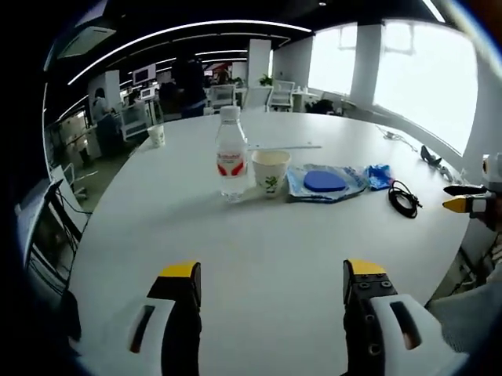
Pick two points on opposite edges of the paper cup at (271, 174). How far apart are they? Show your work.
Actual span: about 9.3 cm
Opposite edges: (271, 150), (271, 197)
Span in the image = 197 - 150 = 47 px
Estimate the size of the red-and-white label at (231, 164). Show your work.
Actual span: about 4.7 cm
Opposite edges: (217, 164), (245, 164)
Span in the image = 245 - 217 = 28 px
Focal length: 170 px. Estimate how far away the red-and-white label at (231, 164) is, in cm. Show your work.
Distance = focal length * actual span / span in the image = 170 * 4.7 / 28 = 28.5 cm
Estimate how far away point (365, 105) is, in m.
2.217
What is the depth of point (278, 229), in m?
0.277
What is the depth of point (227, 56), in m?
4.005
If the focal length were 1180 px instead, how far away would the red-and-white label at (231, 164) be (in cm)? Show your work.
Distance = focal length * actual span / span in the image = 1180 * 4.7 / 28 = 198.1 cm
